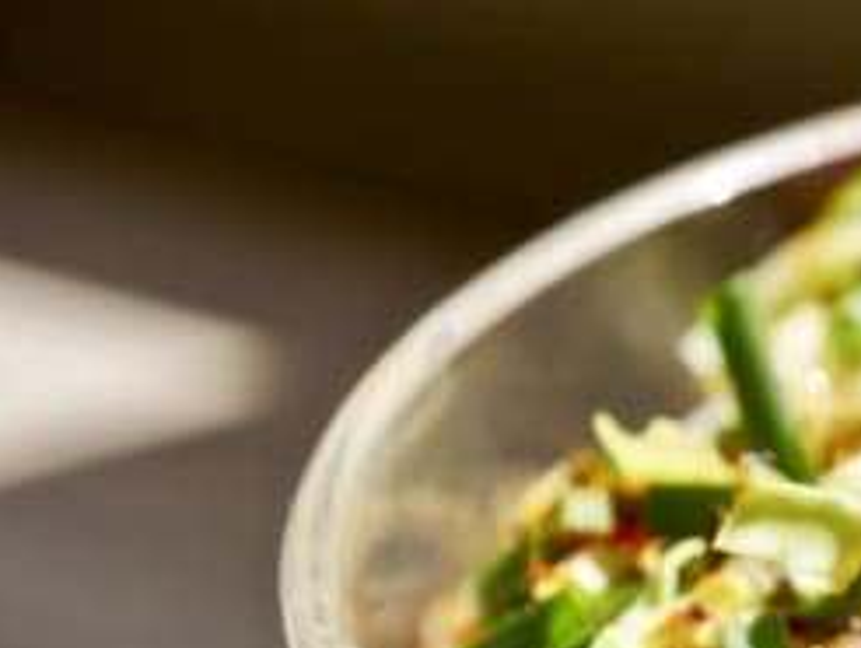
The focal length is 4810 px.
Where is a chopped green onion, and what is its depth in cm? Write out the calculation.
Location: (757, 380)
Edges: (722, 285), (792, 478)
Span in pixels = √((792 − 722)² + (478 − 285)²) = 205 px
Physical span ≈ 1.8 cm
Distance = focal length × physical span / span in pixels = 4810 × 1.8 / 205 = 42.2 cm
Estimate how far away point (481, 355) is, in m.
0.445
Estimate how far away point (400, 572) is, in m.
0.438
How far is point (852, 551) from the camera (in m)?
0.400
